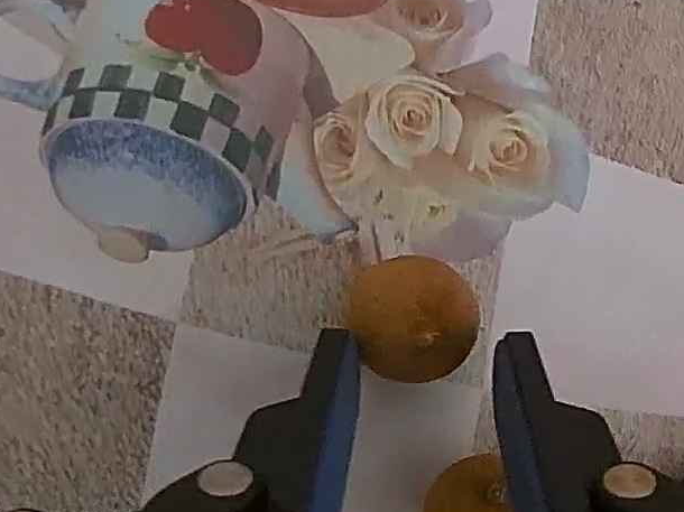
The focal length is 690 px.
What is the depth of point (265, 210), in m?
0.141
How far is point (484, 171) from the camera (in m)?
0.159
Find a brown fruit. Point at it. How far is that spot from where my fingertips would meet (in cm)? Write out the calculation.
Where the fingertips would meet: at (417, 347), depth ~ 13.1 cm
Brown fruit: at (416, 317), depth ~ 12.5 cm
Ahead = object depth - fingertip depth = 12.5 - 13.1 = -0.6 cm
Right of the fingertips ~ 0.0 cm
Down from the fingertips ~ -0.7 cm
Straight-line distance = sqrt(ahead**2 + right**2 + down**2) = sqrt((-0.6)**2 + 0.0**2 + (-0.7)**2) = 0.9 cm
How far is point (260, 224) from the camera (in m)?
0.140
